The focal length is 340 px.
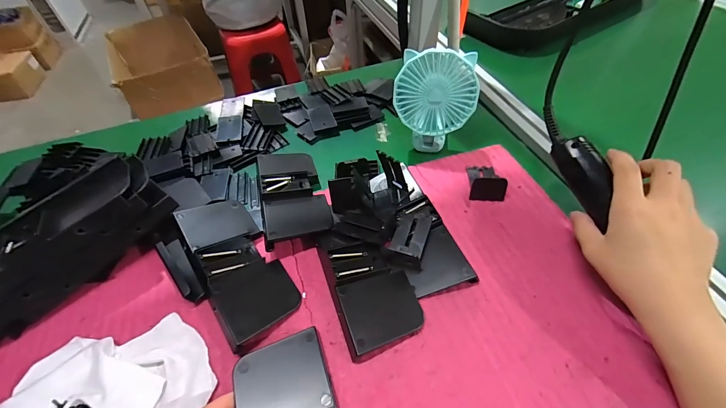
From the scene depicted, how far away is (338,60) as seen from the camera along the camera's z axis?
1648mm

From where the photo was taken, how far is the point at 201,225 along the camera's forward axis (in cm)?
35.8

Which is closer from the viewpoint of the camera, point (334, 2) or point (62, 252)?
point (62, 252)

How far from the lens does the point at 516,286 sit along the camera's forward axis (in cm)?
32.8

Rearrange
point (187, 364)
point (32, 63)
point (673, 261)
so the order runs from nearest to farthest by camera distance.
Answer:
point (673, 261) < point (187, 364) < point (32, 63)

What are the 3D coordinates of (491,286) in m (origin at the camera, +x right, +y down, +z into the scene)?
(0.126, 0.081, 0.329)

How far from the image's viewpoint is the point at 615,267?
0.277 meters

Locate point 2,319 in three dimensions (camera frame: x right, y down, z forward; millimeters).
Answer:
(-321, 103, 298)

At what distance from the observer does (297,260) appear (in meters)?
0.356

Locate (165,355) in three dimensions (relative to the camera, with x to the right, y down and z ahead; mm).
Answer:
(-172, 131, 291)

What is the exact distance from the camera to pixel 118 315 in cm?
32.7

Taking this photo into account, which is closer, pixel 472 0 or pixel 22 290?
pixel 22 290

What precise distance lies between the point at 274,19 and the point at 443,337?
160.9 cm

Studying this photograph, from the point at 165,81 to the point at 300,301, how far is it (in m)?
1.238

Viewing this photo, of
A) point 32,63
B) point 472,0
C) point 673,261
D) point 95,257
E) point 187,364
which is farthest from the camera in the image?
point 32,63

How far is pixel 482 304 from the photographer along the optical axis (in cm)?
31.9

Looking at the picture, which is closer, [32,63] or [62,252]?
[62,252]

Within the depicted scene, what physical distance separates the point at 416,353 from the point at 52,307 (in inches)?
13.76

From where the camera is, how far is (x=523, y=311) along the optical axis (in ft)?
1.027

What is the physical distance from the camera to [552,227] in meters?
0.368

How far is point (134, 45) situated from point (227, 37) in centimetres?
43.8

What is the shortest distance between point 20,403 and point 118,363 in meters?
0.083

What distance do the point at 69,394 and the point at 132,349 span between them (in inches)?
2.07
